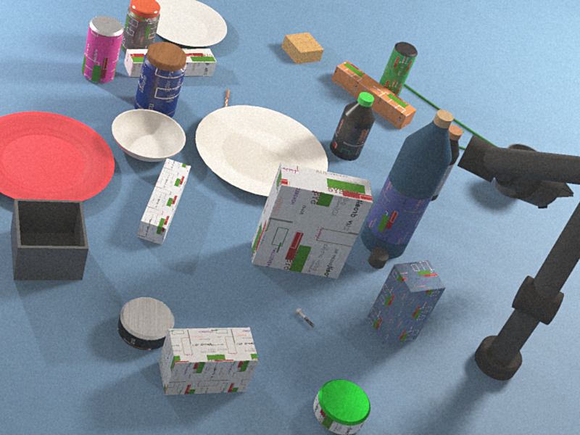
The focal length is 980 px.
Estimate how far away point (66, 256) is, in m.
1.53
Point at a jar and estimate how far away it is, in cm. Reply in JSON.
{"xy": [161, 78], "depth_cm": 184.1}
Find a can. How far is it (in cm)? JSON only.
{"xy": [145, 323], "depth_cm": 150.9}
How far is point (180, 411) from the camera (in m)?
1.46
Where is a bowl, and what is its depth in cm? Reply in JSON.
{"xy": [148, 135], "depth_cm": 187.6}
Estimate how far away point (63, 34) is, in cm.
203.6
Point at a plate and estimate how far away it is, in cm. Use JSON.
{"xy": [51, 157], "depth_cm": 175.8}
